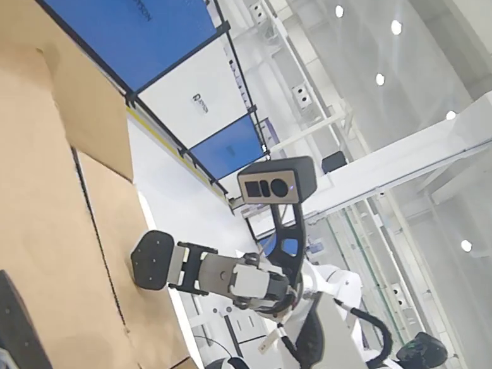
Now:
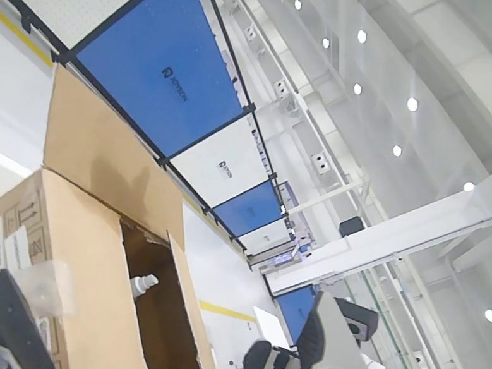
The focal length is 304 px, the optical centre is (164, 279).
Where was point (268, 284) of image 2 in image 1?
[251, 227]
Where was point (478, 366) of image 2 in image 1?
[454, 297]
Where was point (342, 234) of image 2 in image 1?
[324, 171]
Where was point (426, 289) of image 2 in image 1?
[406, 223]
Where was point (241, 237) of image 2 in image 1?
[222, 180]
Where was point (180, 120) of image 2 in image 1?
[145, 46]
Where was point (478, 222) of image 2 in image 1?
[461, 152]
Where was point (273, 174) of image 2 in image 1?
[252, 107]
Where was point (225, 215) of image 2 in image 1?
[203, 156]
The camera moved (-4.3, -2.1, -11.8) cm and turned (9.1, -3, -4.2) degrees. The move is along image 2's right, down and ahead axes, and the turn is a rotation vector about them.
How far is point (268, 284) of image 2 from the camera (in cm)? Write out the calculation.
Same point in image 1: (251, 227)
Lens distortion: small
Without the rotation = (251, 227) rotated by (-9.1, 3, 4.2) degrees = (269, 282)
Parallax in y = 282 - 284 = -2 px, too small to triangulate
Depth ~ 647.6 cm
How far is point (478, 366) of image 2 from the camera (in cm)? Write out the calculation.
Same point in image 1: (454, 297)
Lens distortion: too large to triangulate
Depth ~ 489.9 cm
